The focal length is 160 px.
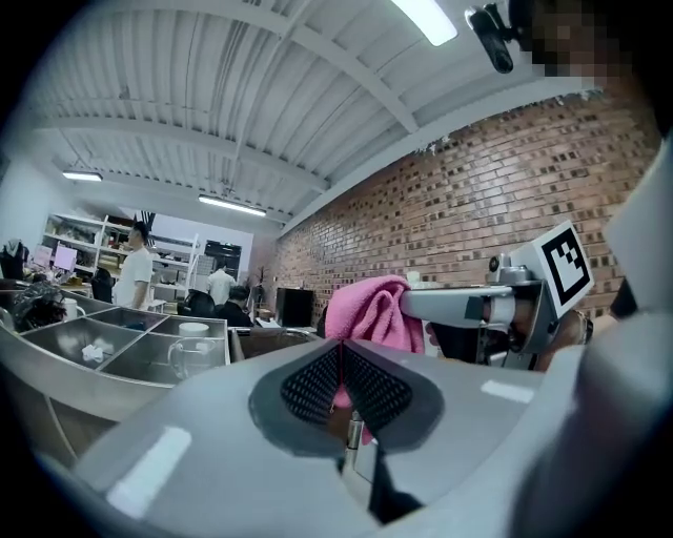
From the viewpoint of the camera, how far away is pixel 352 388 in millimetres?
88

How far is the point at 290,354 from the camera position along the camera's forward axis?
0.265 ft

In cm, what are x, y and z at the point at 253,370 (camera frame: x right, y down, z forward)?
(-4.0, 5.2, 6.1)

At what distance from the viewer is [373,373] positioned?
75 mm

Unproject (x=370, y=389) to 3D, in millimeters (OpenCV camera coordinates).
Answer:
(19, 72, 74)

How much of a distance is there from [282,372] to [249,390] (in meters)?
0.018

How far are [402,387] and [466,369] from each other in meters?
0.032

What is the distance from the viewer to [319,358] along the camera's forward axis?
0.082 m

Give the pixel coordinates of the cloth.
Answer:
(372, 311)

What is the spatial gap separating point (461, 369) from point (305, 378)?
7.7 cm

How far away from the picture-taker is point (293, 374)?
0.065m

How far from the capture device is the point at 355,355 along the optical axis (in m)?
0.090

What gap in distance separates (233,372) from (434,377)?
9.2 centimetres

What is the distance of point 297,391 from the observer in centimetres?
6.4

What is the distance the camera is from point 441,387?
0.158ft
